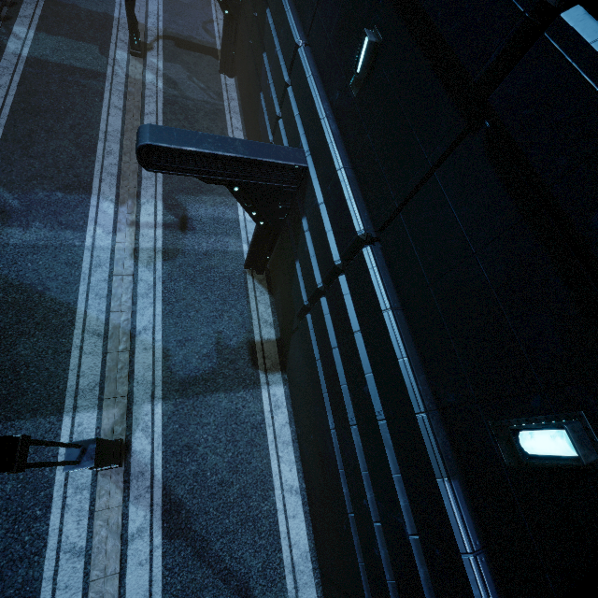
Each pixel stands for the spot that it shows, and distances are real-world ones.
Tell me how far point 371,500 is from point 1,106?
16.9 m

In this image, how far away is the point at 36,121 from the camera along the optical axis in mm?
10992

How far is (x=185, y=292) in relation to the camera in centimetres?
986

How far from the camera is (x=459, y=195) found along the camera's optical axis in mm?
3514

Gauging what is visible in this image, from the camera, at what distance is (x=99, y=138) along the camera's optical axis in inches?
454

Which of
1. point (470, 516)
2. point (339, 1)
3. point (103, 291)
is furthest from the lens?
point (103, 291)

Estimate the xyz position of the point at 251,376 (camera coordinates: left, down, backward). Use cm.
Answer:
(147, 241, -934)

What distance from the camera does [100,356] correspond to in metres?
8.30

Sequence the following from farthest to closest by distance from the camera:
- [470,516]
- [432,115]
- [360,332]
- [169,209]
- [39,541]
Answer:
[169,209] → [39,541] → [360,332] → [432,115] → [470,516]

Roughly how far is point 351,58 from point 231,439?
368 inches

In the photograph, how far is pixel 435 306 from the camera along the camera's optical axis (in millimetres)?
3885

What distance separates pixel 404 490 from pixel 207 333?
700cm

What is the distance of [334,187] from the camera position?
5910mm

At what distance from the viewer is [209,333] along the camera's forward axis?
375 inches

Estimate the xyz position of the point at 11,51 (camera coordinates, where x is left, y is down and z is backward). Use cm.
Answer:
(1158, -996, -1205)

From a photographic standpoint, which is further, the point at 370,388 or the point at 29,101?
the point at 29,101

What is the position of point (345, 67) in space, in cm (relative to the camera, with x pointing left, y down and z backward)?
(-90, -449, -580)

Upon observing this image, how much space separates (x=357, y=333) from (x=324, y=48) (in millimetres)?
6270

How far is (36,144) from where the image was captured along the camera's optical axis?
1056cm

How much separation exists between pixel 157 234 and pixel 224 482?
26.6 feet

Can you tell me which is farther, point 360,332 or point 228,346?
point 228,346

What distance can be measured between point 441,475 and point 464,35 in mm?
4970

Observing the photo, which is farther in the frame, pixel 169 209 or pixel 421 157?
pixel 169 209
